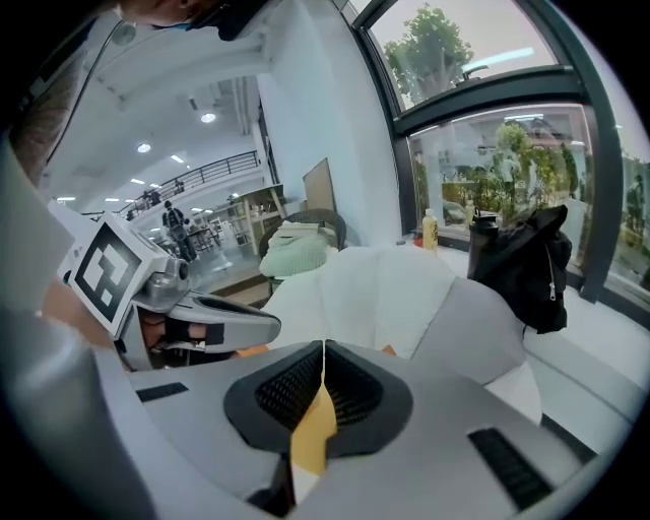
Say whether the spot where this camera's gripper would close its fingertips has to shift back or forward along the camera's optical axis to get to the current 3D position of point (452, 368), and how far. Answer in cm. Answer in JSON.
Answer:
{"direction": "forward", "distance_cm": 14.8}

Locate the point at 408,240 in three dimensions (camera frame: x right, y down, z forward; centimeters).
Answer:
(48.3, -14.4, 81.8)

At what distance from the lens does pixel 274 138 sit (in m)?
2.016

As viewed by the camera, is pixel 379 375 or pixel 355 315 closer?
pixel 379 375

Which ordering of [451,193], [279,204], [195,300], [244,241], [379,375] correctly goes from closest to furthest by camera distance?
[379,375]
[195,300]
[451,193]
[279,204]
[244,241]

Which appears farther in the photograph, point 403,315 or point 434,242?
point 434,242

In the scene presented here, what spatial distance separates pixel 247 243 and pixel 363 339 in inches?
127.76

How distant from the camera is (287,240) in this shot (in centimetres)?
81.8

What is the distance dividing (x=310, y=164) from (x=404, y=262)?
1191 millimetres

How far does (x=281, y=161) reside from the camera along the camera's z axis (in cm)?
208.9

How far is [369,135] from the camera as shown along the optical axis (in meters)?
0.620

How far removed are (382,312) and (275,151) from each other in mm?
3012

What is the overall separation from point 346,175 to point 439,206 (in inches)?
21.77

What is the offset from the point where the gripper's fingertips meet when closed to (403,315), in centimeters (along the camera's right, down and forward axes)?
(23.6, 9.5, 30.2)

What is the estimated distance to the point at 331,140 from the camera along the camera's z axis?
760mm

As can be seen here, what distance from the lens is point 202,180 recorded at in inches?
184.16

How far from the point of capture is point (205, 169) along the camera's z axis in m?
4.596

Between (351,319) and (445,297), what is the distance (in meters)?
0.295

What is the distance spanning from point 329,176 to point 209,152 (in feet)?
22.291

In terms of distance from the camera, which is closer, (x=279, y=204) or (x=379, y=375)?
(x=379, y=375)

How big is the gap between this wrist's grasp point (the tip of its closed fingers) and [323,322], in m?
0.453

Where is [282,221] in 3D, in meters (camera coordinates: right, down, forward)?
(-0.298, -0.300, 1.019)

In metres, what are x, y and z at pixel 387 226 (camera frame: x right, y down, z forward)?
(0.348, -0.214, 0.810)

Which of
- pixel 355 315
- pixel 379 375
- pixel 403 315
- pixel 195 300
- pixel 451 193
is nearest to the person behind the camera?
pixel 379 375

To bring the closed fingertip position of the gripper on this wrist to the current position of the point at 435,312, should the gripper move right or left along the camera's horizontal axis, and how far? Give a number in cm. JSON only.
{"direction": "right", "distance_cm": 30.3}

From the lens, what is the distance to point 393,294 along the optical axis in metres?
0.441

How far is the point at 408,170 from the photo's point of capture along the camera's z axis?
2.393ft
